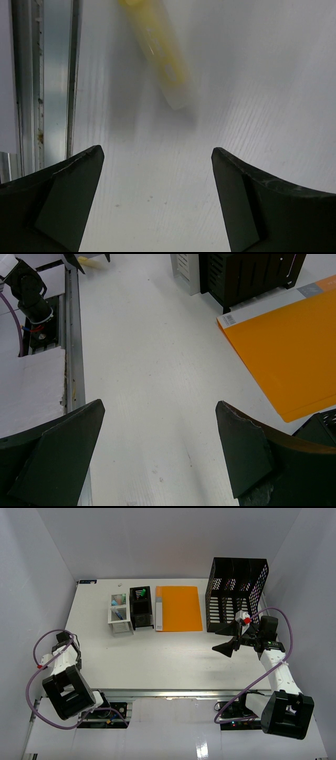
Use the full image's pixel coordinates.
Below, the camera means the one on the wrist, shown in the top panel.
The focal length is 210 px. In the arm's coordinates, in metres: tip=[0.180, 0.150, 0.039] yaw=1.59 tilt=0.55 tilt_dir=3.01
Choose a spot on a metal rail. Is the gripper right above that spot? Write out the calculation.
Metal rail: at (44, 79)
Going straight down, the gripper lands at: (155, 136)
Gap right in the image: about -0.086 m
Gap up in the image: about 0.049 m
Image right, in the arm's axes = (cos(yaw), sin(yaw)) = (cos(1.59), sin(1.59)) = (-0.019, 1.000)
Image up, in the arm's axes = (-sin(yaw), cos(yaw)) = (-1.000, -0.019)
Move = gap right * image right + gap up * image up = -0.086 * (-0.019, 1.000) + 0.049 * (-1.000, -0.019) = (-0.047, -0.087) m
New position = tip + move = (0.180, 0.150) + (-0.047, -0.087) = (0.133, 0.063) m
Length of the move = sqrt((-0.047)^2 + (-0.087)^2) = 0.099 m
Lined up (within 0.02 m)? 0.099 >= 0.02, so no
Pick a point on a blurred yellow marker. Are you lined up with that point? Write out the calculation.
Blurred yellow marker: at (162, 52)
Going straight down, the gripper lands at: (155, 136)
Gap right in the image: about 0.005 m
Gap up in the image: about 0.067 m
Image right, in the arm's axes = (cos(yaw), sin(yaw)) = (cos(1.59), sin(1.59)) = (-0.019, 1.000)
Image up, in the arm's axes = (-sin(yaw), cos(yaw)) = (-1.000, -0.019)
Move = gap right * image right + gap up * image up = 0.005 * (-0.019, 1.000) + 0.067 * (-1.000, -0.019) = (-0.067, 0.004) m
New position = tip + move = (0.180, 0.150) + (-0.067, 0.004) = (0.113, 0.154) m
Length of the move = sqrt((-0.067)^2 + 0.004^2) = 0.067 m
Lined up (within 0.02 m)? 0.067 >= 0.02, so no
